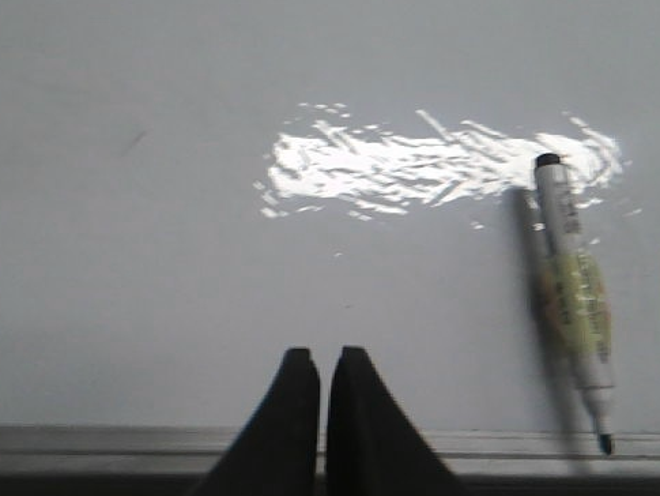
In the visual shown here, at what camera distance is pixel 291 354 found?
10.8 centimetres

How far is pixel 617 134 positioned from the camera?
34.1 centimetres

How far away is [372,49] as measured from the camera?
0.336m

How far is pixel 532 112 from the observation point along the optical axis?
1.109 feet

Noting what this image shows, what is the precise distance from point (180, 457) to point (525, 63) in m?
0.252

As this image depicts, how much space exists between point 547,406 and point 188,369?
15.2 centimetres

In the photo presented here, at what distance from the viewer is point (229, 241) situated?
0.296 m

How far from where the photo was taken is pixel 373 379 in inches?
3.87

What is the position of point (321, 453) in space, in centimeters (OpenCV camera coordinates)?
(-0.1, 2.9, 9.9)

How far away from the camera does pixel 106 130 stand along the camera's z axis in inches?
11.91

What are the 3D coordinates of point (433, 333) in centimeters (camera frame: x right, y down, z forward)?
(4.5, 3.7, 29.5)

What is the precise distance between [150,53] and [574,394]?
248 mm

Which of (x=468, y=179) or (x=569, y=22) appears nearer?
(x=468, y=179)

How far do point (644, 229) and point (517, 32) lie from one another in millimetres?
120

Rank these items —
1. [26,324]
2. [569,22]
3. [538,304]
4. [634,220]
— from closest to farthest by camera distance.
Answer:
[26,324], [538,304], [634,220], [569,22]

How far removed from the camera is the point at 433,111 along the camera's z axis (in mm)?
330

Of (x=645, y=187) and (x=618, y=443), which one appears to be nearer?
(x=618, y=443)

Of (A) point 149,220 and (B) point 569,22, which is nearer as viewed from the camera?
(A) point 149,220

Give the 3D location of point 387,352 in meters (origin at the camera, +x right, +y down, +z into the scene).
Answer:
(0.024, 0.044, 0.290)

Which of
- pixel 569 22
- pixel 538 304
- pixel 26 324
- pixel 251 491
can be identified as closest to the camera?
pixel 251 491

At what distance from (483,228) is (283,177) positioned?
0.316ft

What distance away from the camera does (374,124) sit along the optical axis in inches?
12.72

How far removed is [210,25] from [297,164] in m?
0.085
